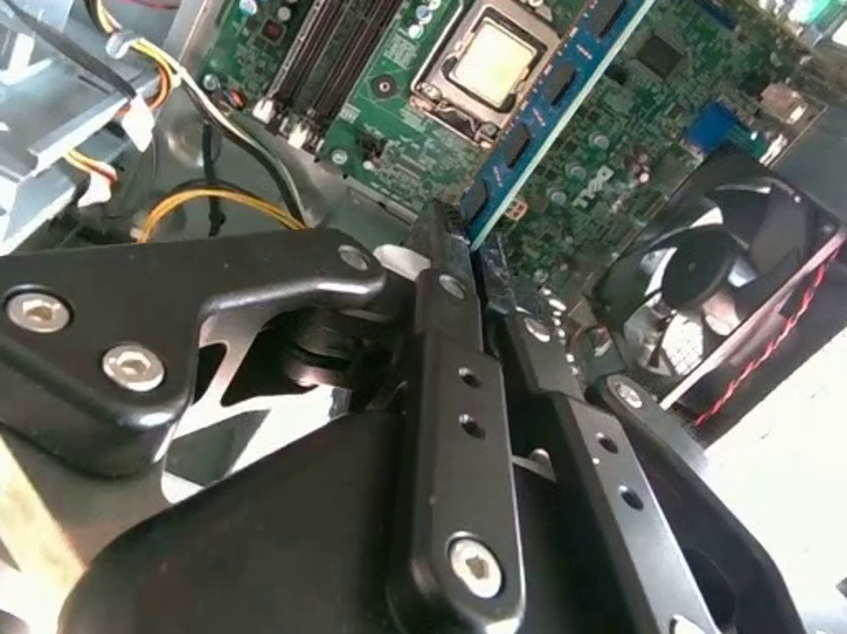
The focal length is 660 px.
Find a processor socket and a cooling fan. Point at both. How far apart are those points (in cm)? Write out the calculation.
Processor socket: pixel (492, 52), depth ≈ 30.7 cm
Cooling fan: pixel (694, 296), depth ≈ 25.6 cm
Difference in the image plane ≈ 13.5 cm
Depth difference = 30.7 - 25.6 = 5.1 cm
Total distance = √(difference in the image plane² + depth difference²) = √(13.5² + 5.1²) = 14.4 cm
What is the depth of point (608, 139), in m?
0.326
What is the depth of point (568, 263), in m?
0.371
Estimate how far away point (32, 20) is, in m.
0.242
